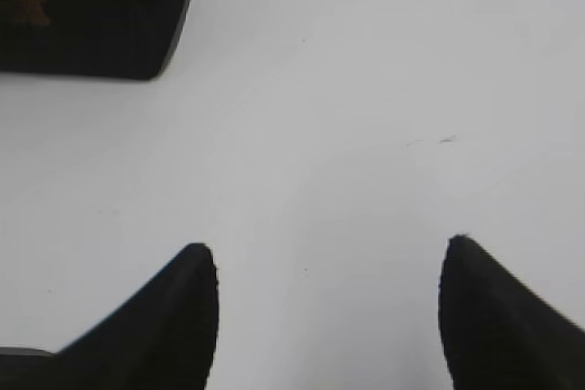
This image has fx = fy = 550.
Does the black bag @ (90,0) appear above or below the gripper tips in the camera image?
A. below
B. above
B
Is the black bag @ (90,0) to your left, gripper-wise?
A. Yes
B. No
A
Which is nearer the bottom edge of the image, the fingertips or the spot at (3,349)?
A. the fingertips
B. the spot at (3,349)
B
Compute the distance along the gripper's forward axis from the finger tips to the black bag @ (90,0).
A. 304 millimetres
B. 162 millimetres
A
